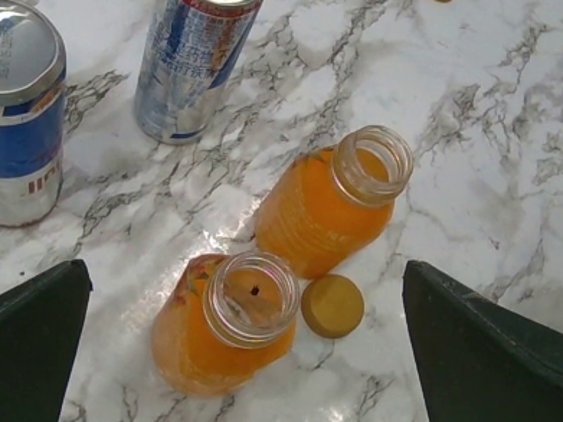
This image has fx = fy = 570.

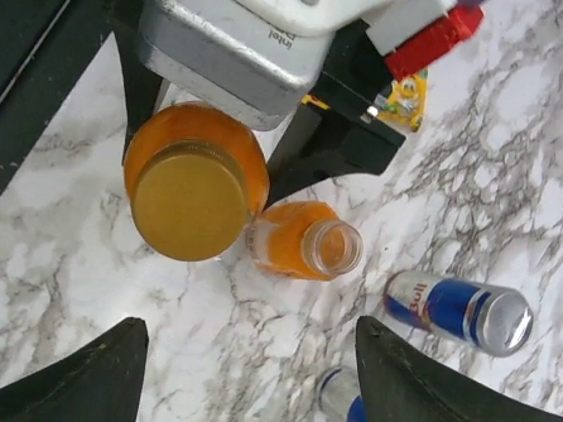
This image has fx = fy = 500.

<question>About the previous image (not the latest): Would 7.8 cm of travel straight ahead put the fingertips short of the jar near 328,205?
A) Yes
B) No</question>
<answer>A</answer>
